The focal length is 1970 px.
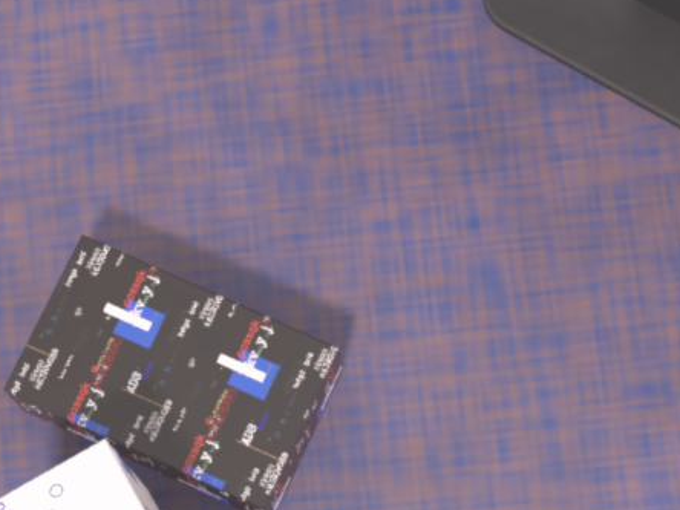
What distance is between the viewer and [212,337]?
1.068 meters

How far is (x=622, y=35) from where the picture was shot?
116.4cm

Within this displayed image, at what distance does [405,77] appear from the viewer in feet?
3.844

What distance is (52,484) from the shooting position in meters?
0.943

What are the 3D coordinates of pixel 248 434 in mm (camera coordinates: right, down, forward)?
(-49, 96, 1053)

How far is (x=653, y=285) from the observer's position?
1134 millimetres

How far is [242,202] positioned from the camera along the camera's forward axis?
1154mm

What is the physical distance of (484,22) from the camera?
1179mm

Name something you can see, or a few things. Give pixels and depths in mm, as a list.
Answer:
- box (176, 379): 1062 mm

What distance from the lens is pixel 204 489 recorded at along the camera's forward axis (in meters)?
1.084
